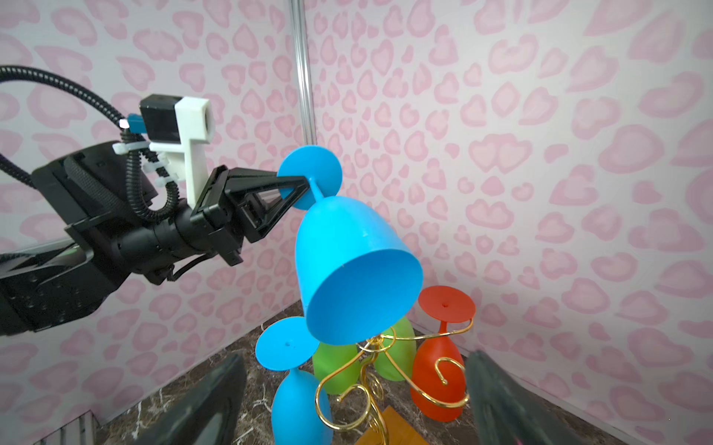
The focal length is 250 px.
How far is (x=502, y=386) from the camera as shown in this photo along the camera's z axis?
73 mm

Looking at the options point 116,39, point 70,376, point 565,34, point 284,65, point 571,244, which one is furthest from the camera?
point 284,65

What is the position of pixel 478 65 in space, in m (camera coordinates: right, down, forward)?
(0.259, -0.311, 0.519)

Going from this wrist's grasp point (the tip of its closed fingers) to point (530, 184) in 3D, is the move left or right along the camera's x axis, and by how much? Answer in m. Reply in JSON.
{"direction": "right", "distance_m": 0.363}

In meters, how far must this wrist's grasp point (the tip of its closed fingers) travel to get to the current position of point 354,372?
0.372

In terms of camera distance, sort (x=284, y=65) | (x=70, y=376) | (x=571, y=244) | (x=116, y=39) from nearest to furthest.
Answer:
(x=571, y=244)
(x=116, y=39)
(x=70, y=376)
(x=284, y=65)

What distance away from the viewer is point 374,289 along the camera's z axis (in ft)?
0.506

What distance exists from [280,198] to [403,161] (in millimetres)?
484

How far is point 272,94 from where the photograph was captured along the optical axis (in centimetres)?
78.3

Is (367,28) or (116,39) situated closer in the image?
(116,39)

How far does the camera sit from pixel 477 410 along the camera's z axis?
0.284 feet

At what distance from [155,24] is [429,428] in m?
1.025

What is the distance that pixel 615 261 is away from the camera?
17.79 inches

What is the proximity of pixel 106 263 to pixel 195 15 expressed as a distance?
65.2 cm

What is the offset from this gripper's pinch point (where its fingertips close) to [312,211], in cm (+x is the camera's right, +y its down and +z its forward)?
(-3.0, -5.9, 9.2)

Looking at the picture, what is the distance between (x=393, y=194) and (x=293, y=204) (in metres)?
0.508

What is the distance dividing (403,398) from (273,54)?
95.9cm

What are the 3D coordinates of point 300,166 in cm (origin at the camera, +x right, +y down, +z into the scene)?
(-5.7, -5.8, 26.8)

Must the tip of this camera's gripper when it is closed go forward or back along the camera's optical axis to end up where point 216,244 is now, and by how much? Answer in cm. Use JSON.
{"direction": "forward", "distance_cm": 14.1}

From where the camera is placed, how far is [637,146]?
1.315 feet

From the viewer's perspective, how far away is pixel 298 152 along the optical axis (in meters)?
0.261

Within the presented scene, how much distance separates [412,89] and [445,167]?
7.89 inches

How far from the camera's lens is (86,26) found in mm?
493

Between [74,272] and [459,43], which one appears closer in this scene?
[74,272]

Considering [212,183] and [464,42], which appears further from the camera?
[464,42]

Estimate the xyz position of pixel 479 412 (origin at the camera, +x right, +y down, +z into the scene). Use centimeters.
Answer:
(4.3, 6.1, 8.5)

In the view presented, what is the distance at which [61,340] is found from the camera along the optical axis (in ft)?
1.786
